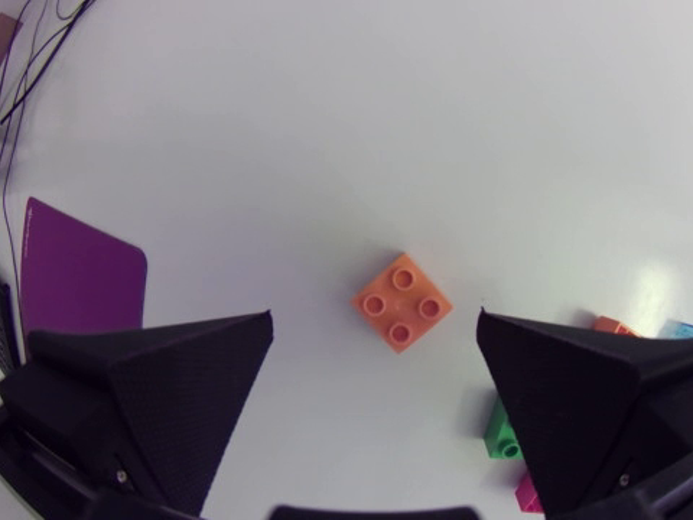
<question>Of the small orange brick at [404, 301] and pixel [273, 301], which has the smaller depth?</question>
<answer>The small orange brick at [404, 301] is in front.</answer>
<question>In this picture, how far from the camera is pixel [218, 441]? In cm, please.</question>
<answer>7.7 cm from the camera.</answer>
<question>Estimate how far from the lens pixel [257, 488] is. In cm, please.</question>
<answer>About 17.5 cm.</answer>
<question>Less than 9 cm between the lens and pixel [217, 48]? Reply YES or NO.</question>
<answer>NO</answer>
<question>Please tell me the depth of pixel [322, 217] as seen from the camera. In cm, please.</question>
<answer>Roughly 16.0 cm.</answer>
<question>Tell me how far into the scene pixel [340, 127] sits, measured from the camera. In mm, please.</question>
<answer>157 mm from the camera.</answer>
